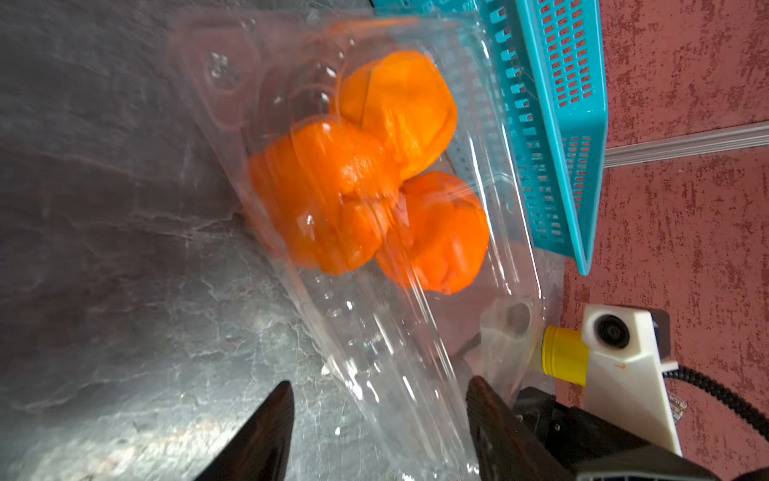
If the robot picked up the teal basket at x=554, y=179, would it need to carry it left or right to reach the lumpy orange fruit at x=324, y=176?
left
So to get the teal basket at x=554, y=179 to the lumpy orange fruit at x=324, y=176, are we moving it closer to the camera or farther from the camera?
closer
